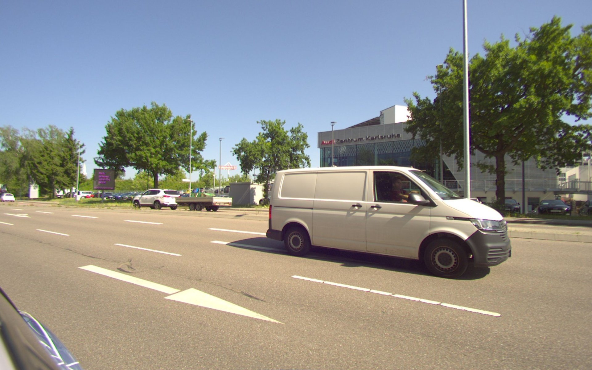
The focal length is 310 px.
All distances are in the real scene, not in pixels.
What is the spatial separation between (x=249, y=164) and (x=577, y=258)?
989 inches

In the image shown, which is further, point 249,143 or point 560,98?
point 249,143

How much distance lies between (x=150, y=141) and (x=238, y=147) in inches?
634

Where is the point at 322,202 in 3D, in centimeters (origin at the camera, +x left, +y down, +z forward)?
(-64, 36, 637)

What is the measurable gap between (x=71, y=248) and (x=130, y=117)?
3864 centimetres

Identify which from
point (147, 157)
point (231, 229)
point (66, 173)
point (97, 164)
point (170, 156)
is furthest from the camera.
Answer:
point (66, 173)

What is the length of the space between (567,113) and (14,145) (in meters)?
105

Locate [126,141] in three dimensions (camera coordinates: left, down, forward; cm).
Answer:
(1993, -493, 3727)

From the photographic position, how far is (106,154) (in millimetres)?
39172

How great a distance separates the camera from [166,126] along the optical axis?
4275 centimetres

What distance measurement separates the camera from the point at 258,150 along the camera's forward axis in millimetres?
29399

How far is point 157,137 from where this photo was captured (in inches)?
1608

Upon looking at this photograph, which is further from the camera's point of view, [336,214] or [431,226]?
[336,214]

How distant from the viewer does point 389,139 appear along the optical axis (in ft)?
142

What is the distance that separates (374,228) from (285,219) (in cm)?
207

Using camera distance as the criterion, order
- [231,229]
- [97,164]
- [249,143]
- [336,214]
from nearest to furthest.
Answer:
[336,214] → [231,229] → [249,143] → [97,164]

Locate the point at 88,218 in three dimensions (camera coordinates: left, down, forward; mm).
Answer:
(11207, 1853, 17008)

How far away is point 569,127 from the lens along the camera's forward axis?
1782cm

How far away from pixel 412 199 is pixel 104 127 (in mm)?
43356

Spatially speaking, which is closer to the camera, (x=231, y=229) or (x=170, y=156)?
(x=231, y=229)

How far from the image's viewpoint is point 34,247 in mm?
8183

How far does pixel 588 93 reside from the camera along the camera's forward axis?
16.2 metres

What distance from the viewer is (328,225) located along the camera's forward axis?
6245mm
